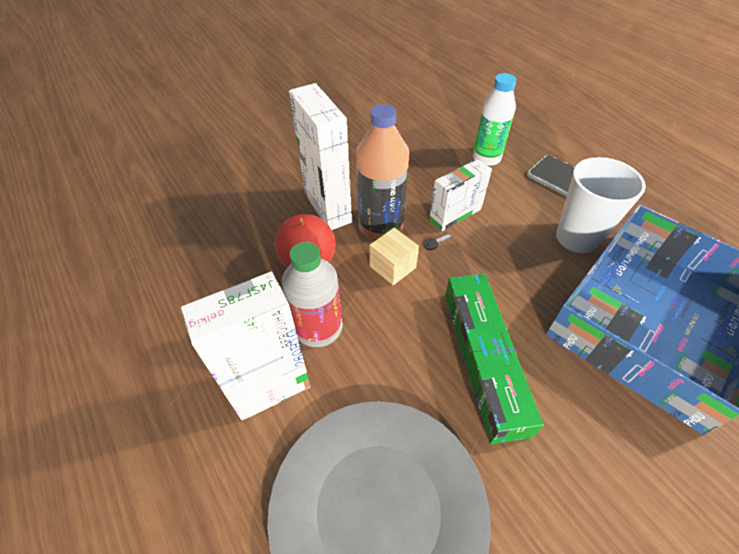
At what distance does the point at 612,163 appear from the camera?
587 millimetres

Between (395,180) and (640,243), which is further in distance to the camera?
(640,243)

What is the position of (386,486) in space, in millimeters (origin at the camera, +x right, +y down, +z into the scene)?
(17, 208, 441)

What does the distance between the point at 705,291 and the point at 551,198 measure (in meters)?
0.241

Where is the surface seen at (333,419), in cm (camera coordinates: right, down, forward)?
(-3.9, 15.2, 47.2)

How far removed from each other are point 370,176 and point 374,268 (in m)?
0.125

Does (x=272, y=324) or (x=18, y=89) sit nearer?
(x=272, y=324)

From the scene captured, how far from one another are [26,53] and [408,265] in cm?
105.1

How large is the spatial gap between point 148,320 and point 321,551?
1.140 feet

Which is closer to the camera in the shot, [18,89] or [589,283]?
[589,283]

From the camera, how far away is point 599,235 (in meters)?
0.596

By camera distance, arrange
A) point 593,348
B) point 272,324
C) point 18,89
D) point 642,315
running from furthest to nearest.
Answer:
1. point 18,89
2. point 642,315
3. point 593,348
4. point 272,324

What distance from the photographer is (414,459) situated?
0.456 metres

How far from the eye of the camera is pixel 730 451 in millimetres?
463

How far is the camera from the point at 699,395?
0.446 meters

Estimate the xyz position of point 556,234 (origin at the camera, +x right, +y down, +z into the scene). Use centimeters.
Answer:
(27.5, -6.2, 65.2)

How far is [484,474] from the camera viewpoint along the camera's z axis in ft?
1.479

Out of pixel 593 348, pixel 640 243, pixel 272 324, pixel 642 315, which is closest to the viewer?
pixel 272 324

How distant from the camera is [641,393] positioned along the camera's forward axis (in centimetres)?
49.9

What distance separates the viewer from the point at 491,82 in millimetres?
917

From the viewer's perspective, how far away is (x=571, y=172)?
28.66 inches

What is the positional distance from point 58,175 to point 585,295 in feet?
2.760

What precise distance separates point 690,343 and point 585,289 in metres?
0.132
